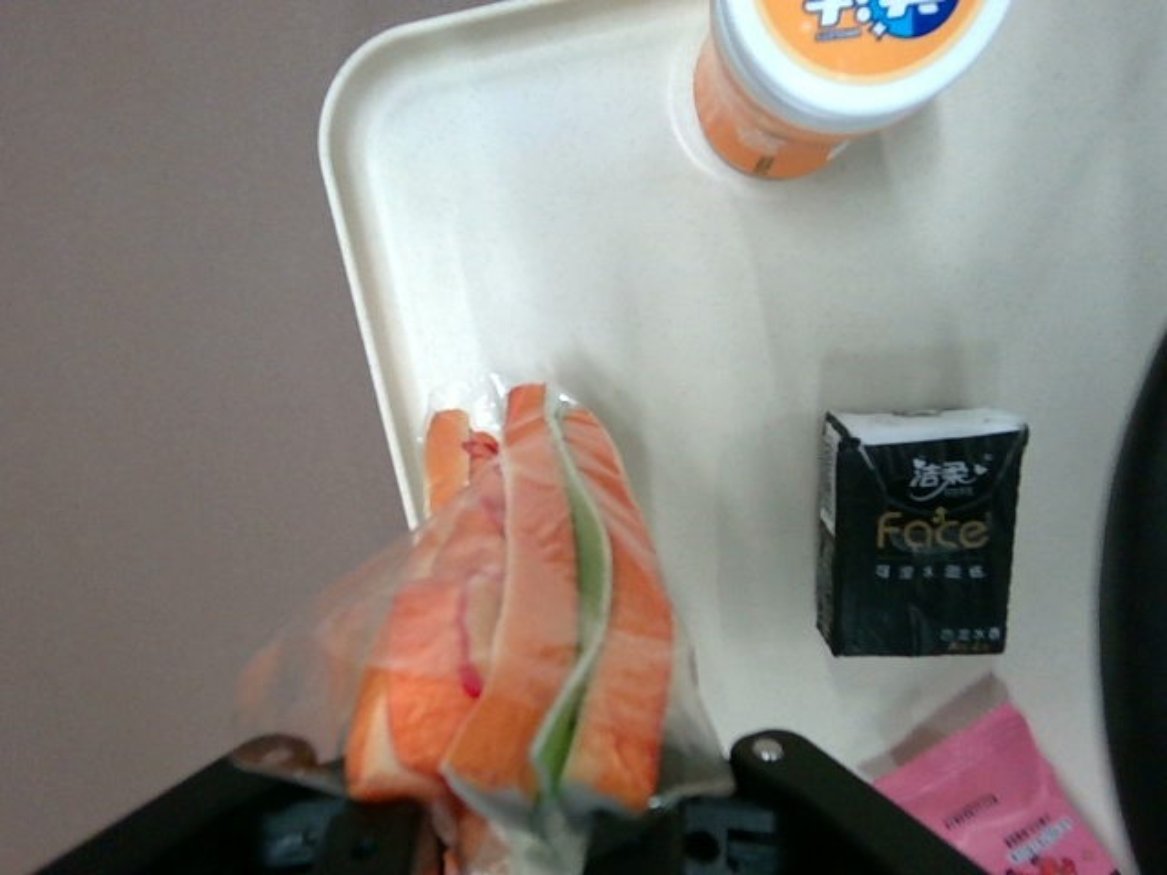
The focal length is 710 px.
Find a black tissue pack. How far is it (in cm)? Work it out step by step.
Pixel: (919, 529)
Endpoints: (918, 657), (924, 414)
Span in pixels = sqrt((924 - 918)^2 + (657 - 414)^2) = 243 px
True span ≈ 7.3 cm
Depth = focal length * true span / span in pixels = 710 * 7.3 / 243 = 21.3 cm
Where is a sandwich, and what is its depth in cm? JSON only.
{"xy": [529, 602], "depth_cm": 12.0}
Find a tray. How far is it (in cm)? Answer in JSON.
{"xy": [549, 239], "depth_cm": 21.8}
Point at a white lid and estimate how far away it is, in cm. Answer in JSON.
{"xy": [821, 73], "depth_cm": 12.9}
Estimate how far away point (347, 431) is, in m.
0.237
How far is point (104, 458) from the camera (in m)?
0.244
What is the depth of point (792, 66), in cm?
12.9
